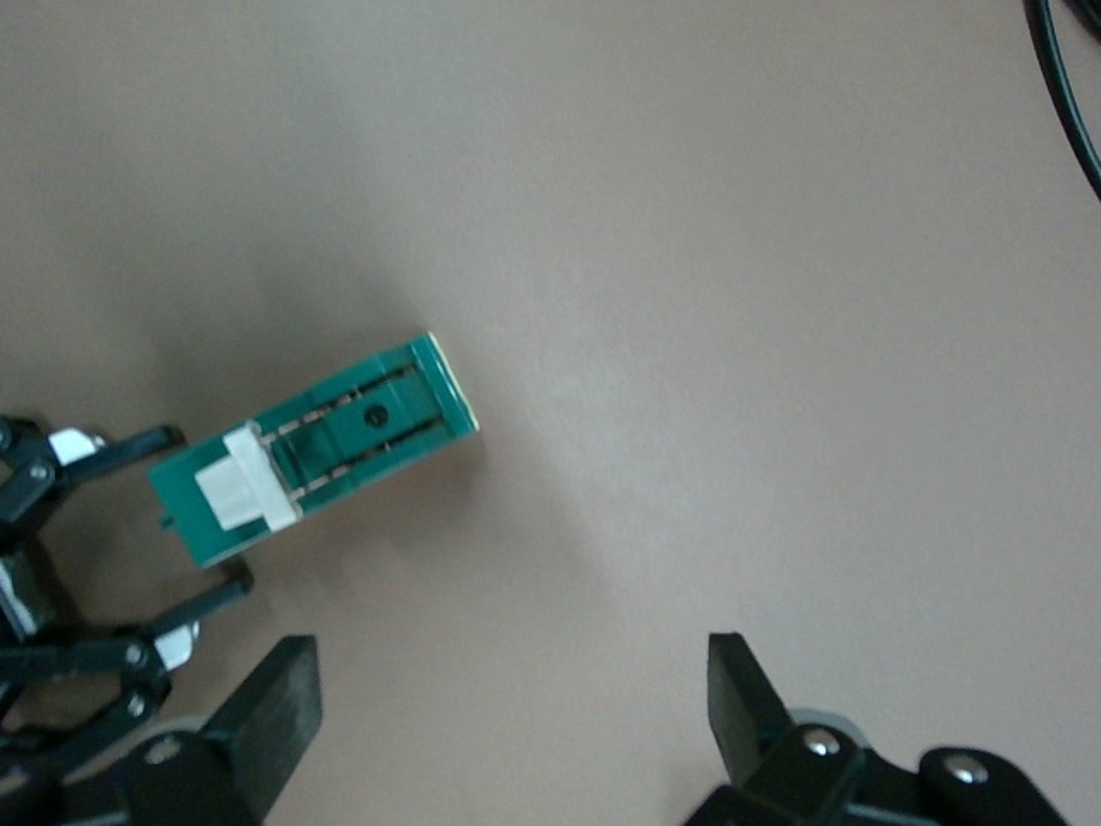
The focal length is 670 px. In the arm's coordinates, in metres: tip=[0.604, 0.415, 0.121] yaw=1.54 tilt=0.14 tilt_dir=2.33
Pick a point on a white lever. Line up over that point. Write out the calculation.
White lever: at (234, 484)
Where the gripper would land: (498, 546)
Gap right in the picture ~ -0.094 m
Gap up in the picture ~ 0.035 m
Picture right, in the arm's axes = (cos(yaw), sin(yaw)) = (cos(1.54), sin(1.54)) = (0.031, 1.000)
Picture up, in the arm's axes = (-sin(yaw), cos(yaw)) = (-1.000, 0.031)
Move = gap right * picture right + gap up * picture up = -0.094 * (0.031, 1.000) + 0.035 * (-1.000, 0.031) = (-0.038, -0.093) m
Target = tip + move = (0.604, 0.415) + (-0.038, -0.093) = (0.566, 0.322) m
Length of the move = sqrt((-0.038)**2 + (-0.093)**2) = 0.100 m
Lined up before moving (within 0.02 m)? 0.100 >= 0.02, so no
